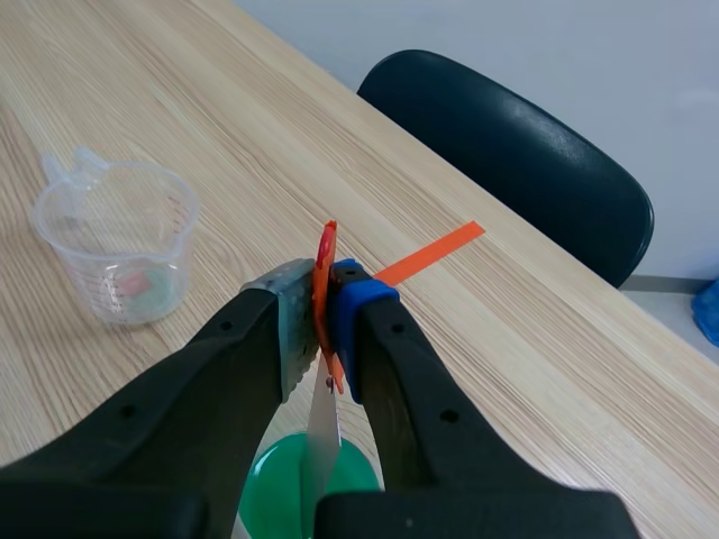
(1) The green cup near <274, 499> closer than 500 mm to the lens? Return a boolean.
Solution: True
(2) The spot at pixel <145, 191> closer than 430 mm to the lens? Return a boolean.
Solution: True
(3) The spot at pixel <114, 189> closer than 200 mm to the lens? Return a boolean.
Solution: False
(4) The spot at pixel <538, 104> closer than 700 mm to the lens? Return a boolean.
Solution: False
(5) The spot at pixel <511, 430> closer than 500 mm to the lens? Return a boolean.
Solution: True
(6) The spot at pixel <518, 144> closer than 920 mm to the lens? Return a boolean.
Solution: True
